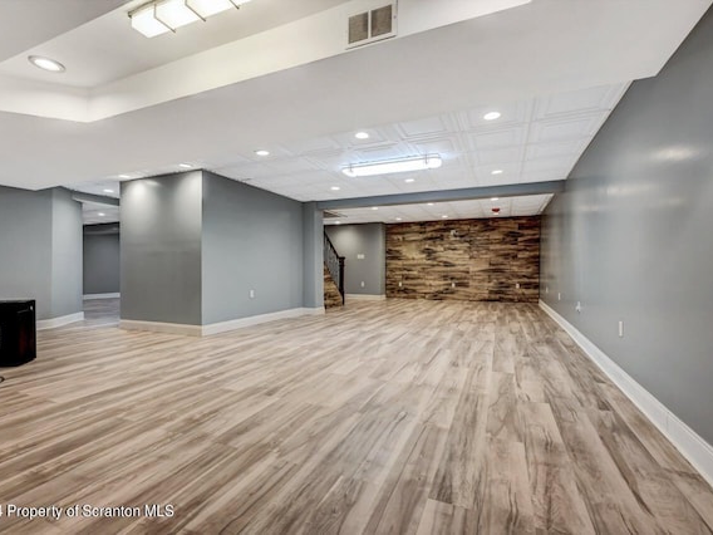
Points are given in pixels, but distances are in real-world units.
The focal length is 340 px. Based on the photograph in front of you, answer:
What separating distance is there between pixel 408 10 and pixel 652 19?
4.23ft

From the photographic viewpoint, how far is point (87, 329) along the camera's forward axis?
6077mm

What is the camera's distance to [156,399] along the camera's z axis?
276cm

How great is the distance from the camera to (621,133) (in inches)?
119

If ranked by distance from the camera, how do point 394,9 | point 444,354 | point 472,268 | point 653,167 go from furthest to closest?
point 472,268 > point 444,354 > point 653,167 > point 394,9

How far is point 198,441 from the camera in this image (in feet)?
6.87

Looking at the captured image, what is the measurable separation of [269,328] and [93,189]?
4.59 metres

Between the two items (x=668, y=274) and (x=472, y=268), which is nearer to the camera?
(x=668, y=274)

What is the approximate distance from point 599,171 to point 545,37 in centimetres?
242

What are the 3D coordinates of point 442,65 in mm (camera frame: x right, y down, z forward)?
(564, -1321, 2228)

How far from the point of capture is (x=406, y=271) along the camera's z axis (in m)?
11.8

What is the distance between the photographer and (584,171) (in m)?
4.48

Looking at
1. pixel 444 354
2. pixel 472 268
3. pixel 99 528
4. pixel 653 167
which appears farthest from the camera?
pixel 472 268

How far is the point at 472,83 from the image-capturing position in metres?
2.44

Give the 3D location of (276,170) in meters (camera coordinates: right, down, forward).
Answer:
(-1.26, -1.54, 5.38)

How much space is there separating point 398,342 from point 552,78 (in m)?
3.60

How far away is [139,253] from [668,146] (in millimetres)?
6970

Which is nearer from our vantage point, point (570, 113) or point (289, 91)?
point (289, 91)

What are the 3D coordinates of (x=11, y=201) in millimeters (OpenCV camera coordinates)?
(-5855, -1119, 5803)

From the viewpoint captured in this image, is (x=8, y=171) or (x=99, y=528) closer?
(x=99, y=528)

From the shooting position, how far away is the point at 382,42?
198 cm

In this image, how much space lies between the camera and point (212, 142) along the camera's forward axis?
359cm

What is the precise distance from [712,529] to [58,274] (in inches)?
352
